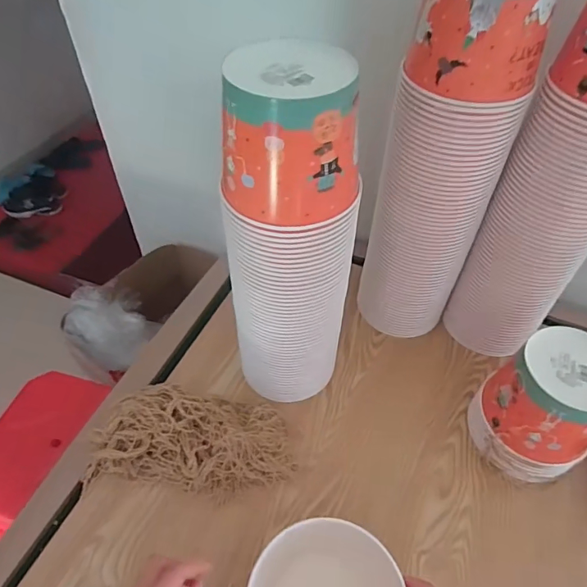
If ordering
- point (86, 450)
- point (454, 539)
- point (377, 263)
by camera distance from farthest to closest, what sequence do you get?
point (377, 263) → point (86, 450) → point (454, 539)

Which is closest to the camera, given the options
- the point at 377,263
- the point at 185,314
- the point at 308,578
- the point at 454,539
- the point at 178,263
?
the point at 308,578

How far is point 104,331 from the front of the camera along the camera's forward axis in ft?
3.60

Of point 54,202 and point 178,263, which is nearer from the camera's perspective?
point 178,263

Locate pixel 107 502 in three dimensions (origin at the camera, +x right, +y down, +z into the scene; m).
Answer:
(-0.269, 0.303, 0.661)

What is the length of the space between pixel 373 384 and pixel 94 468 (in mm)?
460

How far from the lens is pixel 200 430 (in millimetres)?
693

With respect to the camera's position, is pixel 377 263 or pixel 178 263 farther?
pixel 178 263

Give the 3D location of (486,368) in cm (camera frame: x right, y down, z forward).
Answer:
(34.3, 13.3, 81.2)

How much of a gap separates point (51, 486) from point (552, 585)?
2.367ft

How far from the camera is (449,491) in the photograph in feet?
2.24

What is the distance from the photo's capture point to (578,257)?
2.280ft

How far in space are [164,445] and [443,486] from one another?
42.3cm

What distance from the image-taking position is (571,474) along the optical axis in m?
0.70

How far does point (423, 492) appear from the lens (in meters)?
0.68

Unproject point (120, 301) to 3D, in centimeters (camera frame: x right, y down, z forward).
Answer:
(-46.7, 2.1, 123.0)

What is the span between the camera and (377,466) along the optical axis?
0.71 metres

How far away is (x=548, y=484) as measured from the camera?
2.271 ft

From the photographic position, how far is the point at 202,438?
2.256ft

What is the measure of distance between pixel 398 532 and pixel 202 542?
273 mm

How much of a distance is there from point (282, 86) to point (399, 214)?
1.039ft

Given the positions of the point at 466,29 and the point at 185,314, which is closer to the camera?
the point at 466,29

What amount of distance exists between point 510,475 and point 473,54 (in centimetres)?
58.1
